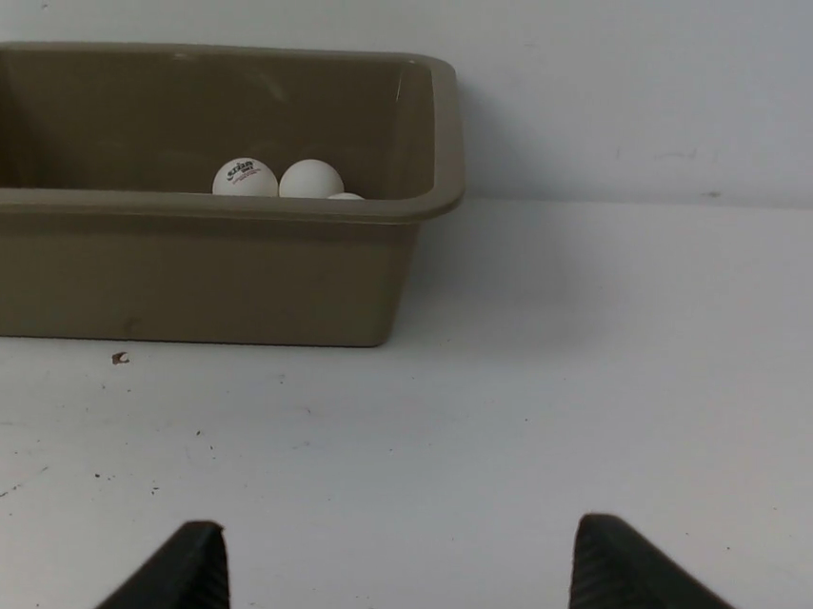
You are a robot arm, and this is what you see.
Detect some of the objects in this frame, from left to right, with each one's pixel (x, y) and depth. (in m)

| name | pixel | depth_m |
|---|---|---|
| white ping pong ball | [239, 176] | 0.506 |
| white ping pong ball | [310, 178] | 0.506 |

